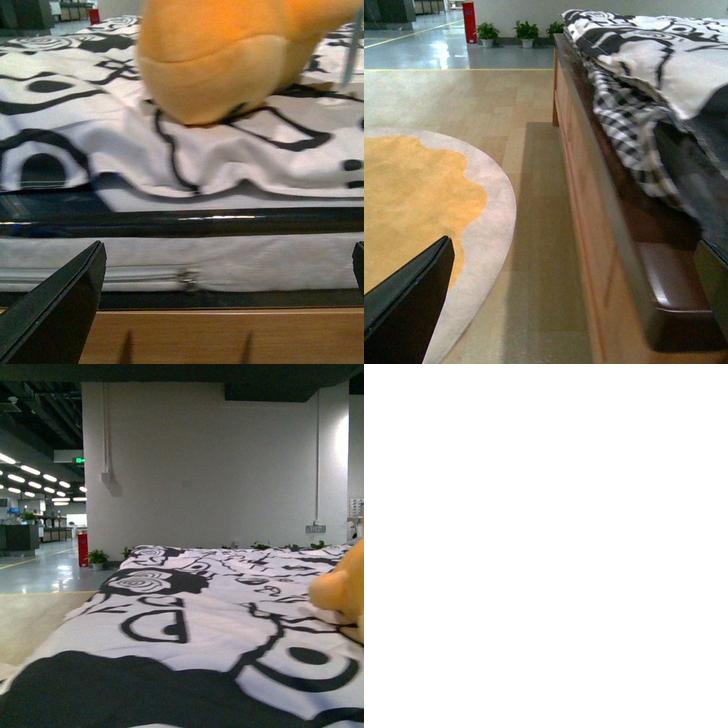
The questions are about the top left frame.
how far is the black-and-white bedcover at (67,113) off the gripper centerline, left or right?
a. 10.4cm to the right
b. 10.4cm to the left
b
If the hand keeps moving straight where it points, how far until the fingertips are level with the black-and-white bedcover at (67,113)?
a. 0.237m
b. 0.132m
b
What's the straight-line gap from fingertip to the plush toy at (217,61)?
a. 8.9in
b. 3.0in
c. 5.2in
c
